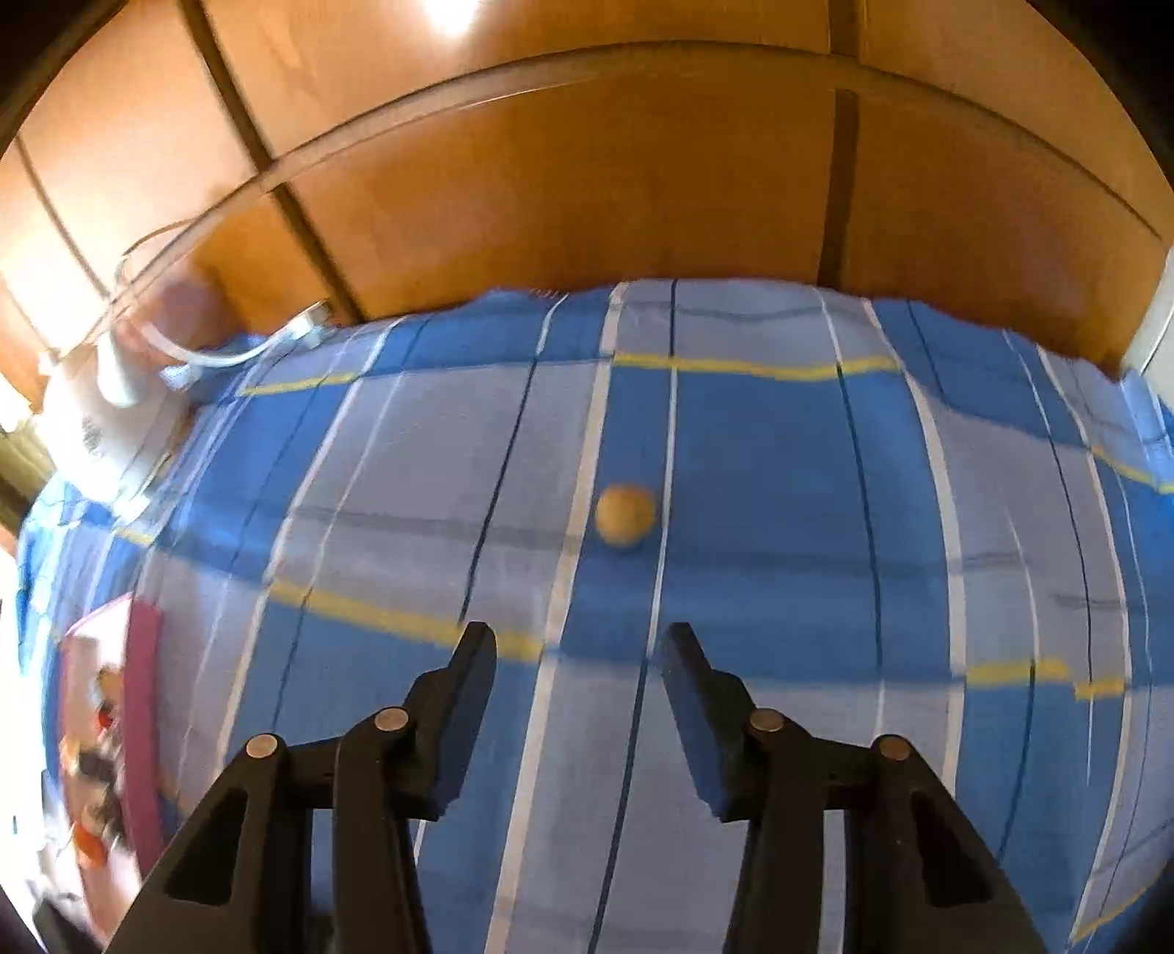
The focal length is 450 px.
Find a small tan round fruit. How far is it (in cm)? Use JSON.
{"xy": [624, 514], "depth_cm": 17.8}
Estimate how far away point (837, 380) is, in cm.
20.3
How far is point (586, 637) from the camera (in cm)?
17.1
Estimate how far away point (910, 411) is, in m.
0.172
